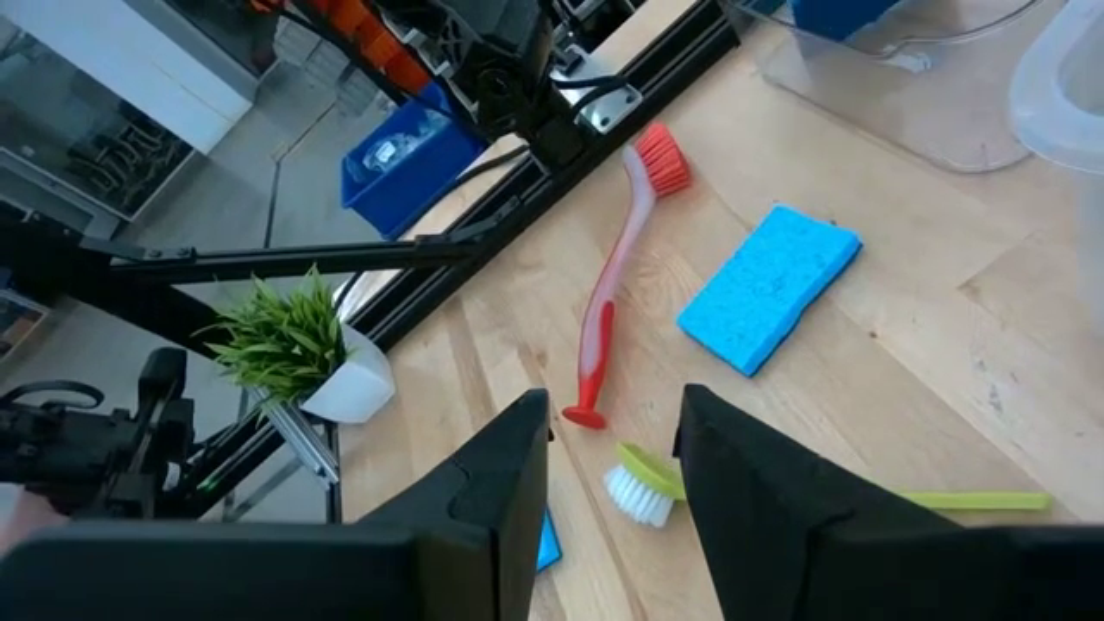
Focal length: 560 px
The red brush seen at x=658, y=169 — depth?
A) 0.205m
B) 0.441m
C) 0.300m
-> B
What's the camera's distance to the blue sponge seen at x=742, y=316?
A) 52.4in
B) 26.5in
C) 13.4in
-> C
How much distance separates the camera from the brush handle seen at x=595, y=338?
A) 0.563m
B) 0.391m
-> B
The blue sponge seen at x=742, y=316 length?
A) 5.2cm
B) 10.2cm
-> B
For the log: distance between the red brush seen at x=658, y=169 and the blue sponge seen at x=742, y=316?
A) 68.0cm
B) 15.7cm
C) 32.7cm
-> B
